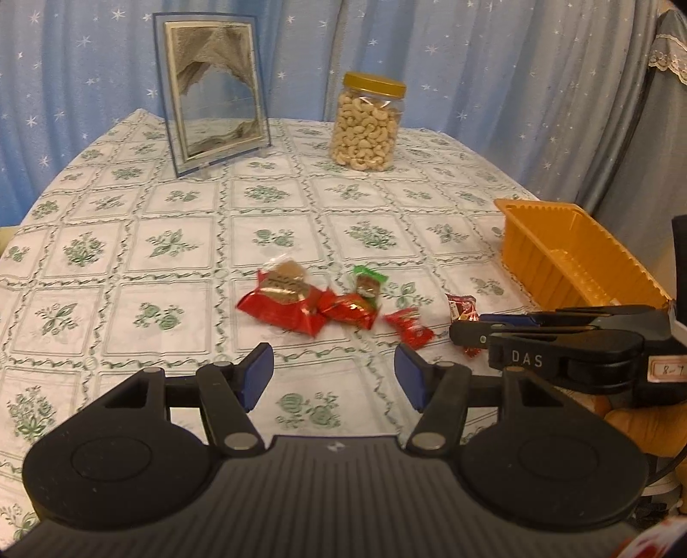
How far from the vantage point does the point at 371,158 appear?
45.1 cm

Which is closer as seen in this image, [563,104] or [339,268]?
[339,268]

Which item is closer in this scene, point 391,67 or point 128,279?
point 128,279

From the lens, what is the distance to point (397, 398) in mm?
198

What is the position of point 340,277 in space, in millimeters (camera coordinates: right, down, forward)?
(5, 5, 278)

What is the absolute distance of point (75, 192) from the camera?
314 millimetres

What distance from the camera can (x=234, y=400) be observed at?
7.6cm

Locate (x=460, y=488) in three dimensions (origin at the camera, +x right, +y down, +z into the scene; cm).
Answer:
(2.3, 3.9, 4.5)

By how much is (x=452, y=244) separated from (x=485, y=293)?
0.255ft

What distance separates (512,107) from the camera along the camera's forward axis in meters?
0.78

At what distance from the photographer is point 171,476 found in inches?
1.77

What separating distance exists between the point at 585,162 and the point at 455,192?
3.297 ft

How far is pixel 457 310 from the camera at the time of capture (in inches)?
9.20

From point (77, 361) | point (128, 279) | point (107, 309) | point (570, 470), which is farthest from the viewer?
point (128, 279)

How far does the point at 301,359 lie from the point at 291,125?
1.726 ft

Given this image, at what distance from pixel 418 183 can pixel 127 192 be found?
0.40 metres

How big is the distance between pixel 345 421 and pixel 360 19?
28.58 inches

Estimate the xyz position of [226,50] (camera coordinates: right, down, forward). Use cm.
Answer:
(-14.6, -29.8, 34.0)

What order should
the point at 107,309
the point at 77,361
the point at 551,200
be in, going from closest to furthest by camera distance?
the point at 77,361 → the point at 107,309 → the point at 551,200

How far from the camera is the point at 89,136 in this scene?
543 millimetres

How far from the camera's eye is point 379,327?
0.24m

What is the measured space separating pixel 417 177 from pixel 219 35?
35.8cm

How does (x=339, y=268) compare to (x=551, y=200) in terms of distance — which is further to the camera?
(x=551, y=200)
